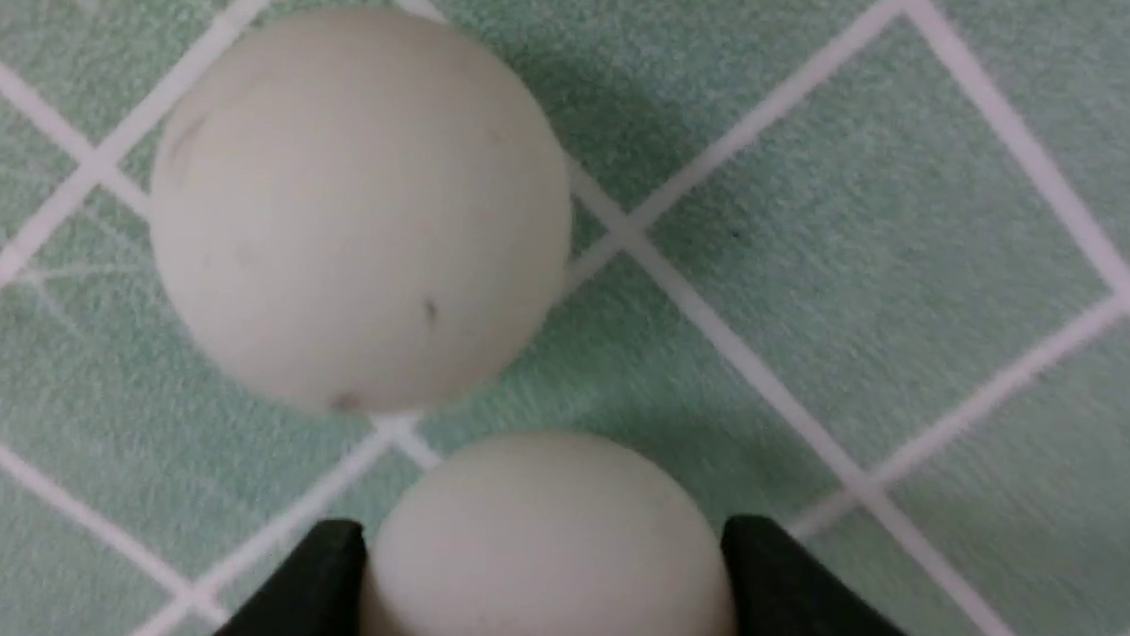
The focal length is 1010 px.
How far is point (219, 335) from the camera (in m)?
0.089
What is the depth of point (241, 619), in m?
0.091
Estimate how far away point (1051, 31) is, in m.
0.111
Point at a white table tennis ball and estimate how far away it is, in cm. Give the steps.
Location: (359, 191)
Endpoints: (151, 210), (570, 210)
Apparent size = 570 − 151 = 419 px
Physical size ≈ 3.7 cm
Distance = focal length × physical size ÷ apparent size = 1010 × 3.7 ÷ 419 = 8.9 cm
